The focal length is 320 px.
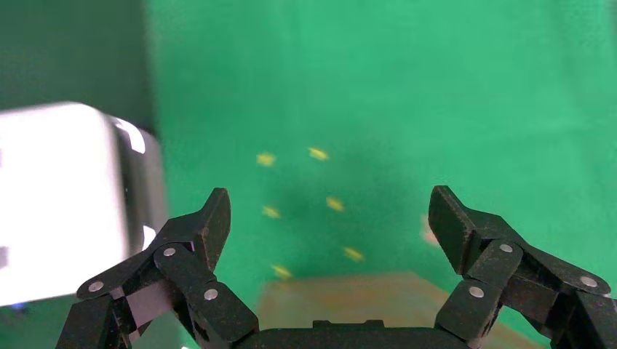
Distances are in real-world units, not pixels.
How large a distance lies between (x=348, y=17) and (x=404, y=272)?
0.32 m

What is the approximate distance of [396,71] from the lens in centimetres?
38.2

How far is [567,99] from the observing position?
14.59 inches

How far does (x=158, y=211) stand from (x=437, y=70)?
0.38 m

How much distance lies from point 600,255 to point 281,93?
1.361 feet

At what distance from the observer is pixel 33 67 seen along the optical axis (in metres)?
0.41

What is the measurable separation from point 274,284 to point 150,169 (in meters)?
0.21

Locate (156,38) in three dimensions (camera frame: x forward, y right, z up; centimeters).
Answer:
(40.1, -19.6, 17.7)

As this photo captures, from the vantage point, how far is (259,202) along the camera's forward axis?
382mm

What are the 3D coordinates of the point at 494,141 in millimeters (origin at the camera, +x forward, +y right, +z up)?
(372, 217, 43)

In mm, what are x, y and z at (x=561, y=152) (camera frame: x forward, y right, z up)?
(367, 293, 30)

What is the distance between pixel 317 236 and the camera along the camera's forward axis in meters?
0.38

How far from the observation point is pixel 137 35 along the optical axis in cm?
40.2

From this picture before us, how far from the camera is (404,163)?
37.6cm

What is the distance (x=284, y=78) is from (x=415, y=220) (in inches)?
9.15

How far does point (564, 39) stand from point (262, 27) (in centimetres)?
36.4

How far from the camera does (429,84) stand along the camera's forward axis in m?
0.38

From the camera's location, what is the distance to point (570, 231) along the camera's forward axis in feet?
1.19
